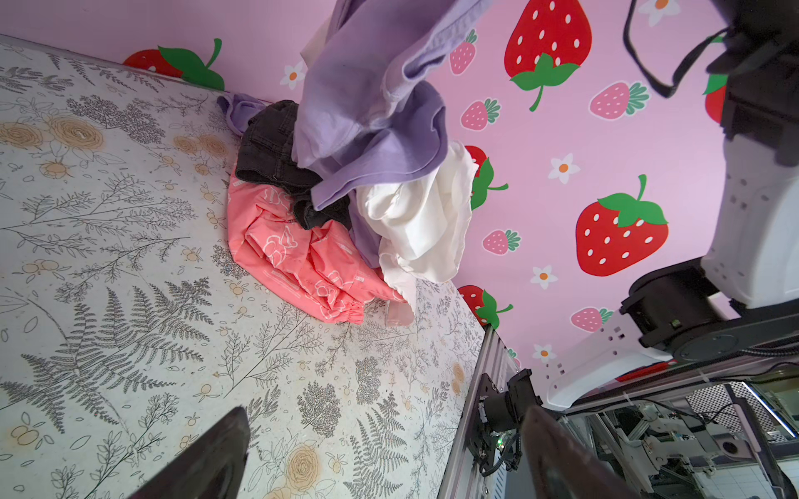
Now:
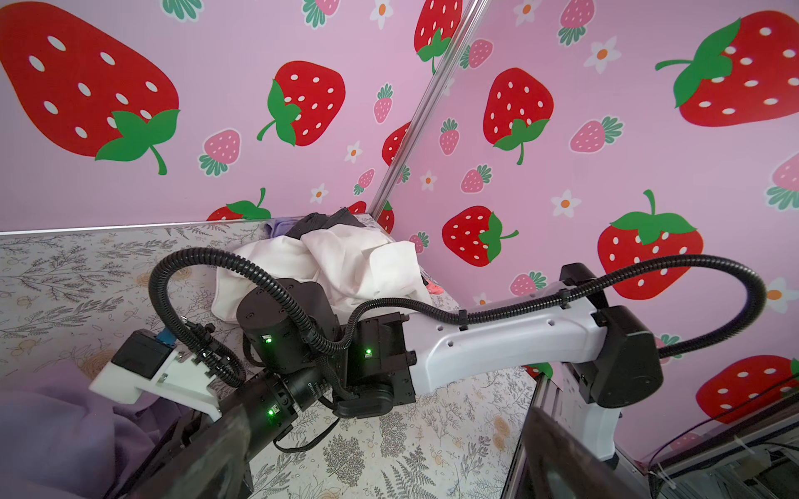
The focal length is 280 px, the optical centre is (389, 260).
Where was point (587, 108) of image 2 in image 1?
[622, 66]
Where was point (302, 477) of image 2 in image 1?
[274, 431]
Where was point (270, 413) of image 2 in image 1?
moved
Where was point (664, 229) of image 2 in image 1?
[642, 216]
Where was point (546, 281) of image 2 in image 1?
[519, 242]
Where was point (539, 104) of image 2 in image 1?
[576, 43]
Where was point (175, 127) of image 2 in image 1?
out of view
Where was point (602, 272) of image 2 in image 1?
[573, 245]
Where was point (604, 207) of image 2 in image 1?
[598, 181]
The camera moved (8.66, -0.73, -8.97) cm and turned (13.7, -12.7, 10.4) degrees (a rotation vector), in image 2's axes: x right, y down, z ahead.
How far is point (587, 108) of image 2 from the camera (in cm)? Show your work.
Match in image 1: (622, 66)
Lens distortion: small, but non-square pixels can throw off triangulation
Depth ≈ 62.2 cm
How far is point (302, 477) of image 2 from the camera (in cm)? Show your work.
Match in image 1: (274, 431)
Lens distortion: small, but non-square pixels can throw off triangulation
Depth ≈ 34.7 cm
